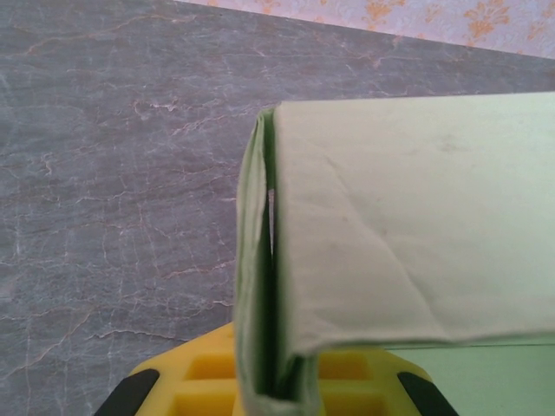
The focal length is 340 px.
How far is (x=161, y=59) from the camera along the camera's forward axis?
1.155 ft

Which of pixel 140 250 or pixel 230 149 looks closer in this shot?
pixel 140 250

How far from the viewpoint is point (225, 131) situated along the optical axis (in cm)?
29.7

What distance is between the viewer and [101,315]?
19.2cm

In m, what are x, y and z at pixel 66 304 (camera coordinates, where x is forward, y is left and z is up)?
(0.193, 0.118, -0.055)

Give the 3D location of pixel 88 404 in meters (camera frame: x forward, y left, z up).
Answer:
(0.166, 0.091, -0.096)

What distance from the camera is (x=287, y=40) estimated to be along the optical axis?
40.9cm

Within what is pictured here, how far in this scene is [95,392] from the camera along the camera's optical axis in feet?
0.556

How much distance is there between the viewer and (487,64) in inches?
17.28

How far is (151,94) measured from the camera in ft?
1.035

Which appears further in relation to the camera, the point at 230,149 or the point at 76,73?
the point at 76,73

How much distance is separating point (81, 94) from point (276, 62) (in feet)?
0.649

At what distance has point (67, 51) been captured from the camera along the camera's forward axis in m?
0.340

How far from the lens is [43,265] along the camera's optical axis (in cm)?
20.5

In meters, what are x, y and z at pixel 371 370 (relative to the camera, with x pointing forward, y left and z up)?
(0.068, -0.020, -0.033)

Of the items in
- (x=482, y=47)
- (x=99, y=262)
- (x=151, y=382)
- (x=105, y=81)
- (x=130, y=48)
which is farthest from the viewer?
(x=482, y=47)

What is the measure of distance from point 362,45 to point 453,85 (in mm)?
119

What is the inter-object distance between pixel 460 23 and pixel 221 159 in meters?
0.396

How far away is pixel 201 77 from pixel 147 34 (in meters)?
0.101

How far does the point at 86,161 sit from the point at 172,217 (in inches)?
3.37

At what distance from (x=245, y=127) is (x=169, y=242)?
0.130 m

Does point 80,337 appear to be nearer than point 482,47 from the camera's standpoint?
Yes

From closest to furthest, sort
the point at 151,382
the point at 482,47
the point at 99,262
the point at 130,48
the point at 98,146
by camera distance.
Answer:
the point at 151,382
the point at 99,262
the point at 98,146
the point at 130,48
the point at 482,47
